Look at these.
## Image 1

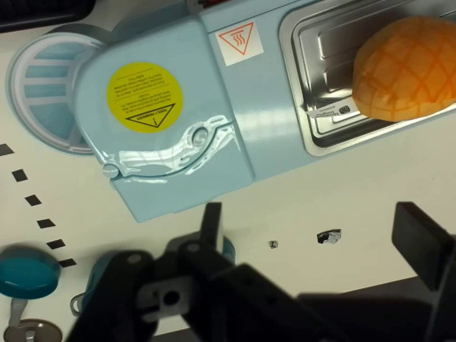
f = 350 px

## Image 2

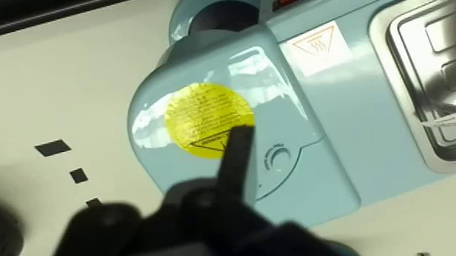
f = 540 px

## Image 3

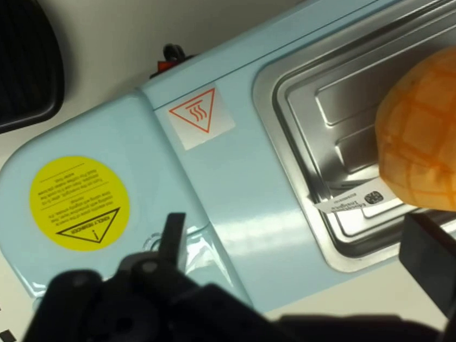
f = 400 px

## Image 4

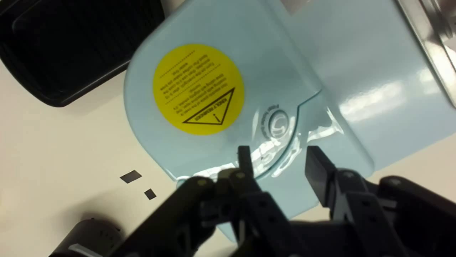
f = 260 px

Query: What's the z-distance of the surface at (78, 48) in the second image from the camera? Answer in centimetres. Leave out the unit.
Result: 61.0
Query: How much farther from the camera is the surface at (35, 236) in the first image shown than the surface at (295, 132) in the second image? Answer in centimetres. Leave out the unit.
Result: 24.2
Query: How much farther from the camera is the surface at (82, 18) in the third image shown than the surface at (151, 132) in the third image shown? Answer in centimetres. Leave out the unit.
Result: 17.2
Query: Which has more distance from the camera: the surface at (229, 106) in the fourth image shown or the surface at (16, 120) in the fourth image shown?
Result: surface at (16, 120) in the fourth image shown
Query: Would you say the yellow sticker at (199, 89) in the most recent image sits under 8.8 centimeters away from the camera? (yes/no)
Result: no
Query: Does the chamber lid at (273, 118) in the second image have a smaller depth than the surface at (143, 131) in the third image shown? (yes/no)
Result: no
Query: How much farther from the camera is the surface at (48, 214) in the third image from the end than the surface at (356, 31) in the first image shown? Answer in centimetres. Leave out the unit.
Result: 44.7
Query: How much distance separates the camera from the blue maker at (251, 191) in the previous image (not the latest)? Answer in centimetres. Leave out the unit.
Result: 25.7
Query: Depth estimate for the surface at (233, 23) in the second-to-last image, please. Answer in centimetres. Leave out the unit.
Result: 41.8
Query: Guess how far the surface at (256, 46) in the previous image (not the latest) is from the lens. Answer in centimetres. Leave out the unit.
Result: 23.5
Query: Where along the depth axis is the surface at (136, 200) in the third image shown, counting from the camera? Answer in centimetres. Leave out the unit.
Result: 25.2
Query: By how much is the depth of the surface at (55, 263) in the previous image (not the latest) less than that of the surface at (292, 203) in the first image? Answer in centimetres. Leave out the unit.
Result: 39.0
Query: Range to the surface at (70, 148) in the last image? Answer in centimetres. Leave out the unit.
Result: 46.9
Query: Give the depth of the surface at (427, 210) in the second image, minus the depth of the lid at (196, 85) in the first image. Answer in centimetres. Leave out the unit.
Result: 37.9
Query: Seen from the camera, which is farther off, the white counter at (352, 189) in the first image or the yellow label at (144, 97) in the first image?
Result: white counter
